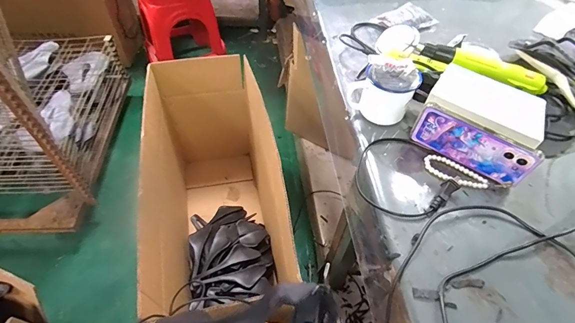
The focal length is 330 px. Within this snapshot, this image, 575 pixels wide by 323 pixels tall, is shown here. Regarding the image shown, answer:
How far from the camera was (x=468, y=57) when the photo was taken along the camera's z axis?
60.9cm

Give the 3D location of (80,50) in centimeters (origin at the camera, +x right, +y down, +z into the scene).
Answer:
(-90.8, -48.9, 146.4)

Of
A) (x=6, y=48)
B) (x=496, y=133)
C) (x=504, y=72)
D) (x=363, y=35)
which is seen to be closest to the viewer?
(x=496, y=133)

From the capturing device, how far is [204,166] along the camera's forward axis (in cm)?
149.7

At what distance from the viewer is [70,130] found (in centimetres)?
119.1

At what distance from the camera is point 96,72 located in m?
1.399

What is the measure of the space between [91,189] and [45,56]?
2.072 ft

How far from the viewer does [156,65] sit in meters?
1.101

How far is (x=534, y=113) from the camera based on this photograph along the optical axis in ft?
1.556

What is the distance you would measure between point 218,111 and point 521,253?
43.13 inches

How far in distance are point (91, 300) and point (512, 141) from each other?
1.312m

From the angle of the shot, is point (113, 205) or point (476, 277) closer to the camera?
point (476, 277)

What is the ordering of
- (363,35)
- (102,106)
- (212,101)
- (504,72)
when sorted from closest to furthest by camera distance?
(504,72) → (363,35) → (212,101) → (102,106)

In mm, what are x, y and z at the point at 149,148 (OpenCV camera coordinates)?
(-413, -40, 997)

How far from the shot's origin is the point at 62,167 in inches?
42.99

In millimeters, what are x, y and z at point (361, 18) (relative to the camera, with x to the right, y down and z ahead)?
(178, -343, 798)

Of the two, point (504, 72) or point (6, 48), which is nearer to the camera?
point (504, 72)

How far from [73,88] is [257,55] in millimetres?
1012

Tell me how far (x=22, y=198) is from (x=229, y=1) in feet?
5.120

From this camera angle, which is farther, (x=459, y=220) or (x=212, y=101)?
(x=212, y=101)

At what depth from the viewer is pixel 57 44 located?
57.80 inches

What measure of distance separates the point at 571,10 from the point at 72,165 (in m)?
1.508

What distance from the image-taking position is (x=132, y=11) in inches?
69.13
